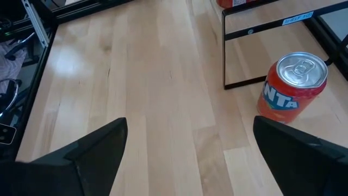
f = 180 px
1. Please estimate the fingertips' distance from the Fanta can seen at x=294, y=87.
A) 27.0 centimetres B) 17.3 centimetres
B)
